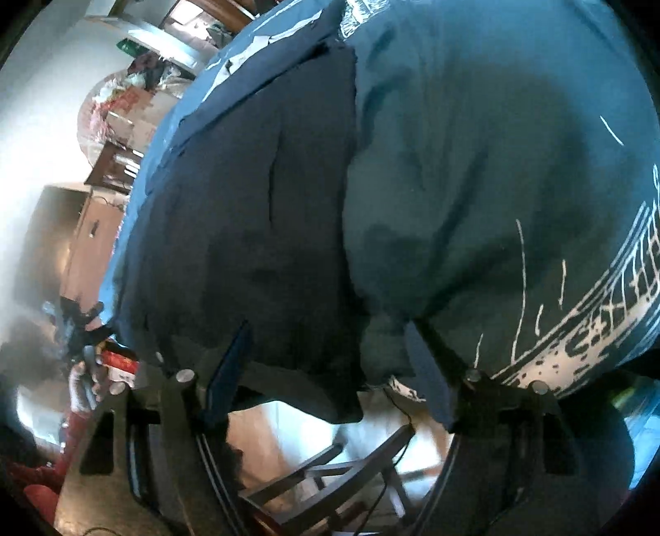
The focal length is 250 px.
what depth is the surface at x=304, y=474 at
0.407 m
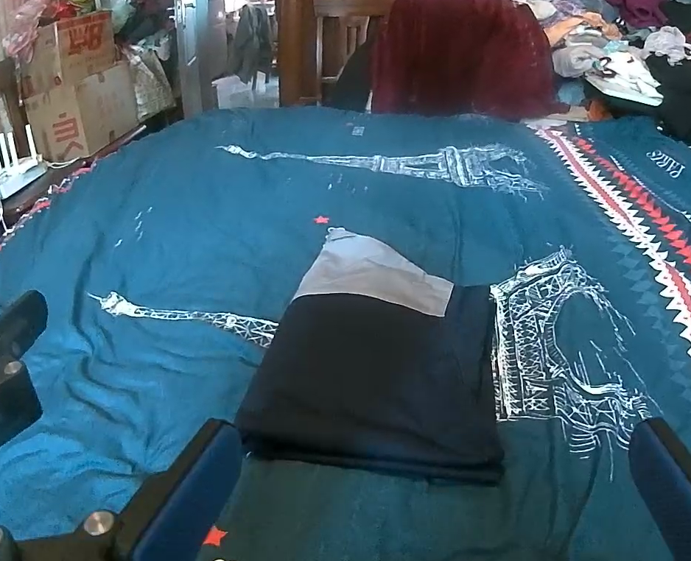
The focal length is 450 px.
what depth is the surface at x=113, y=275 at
0.694 m
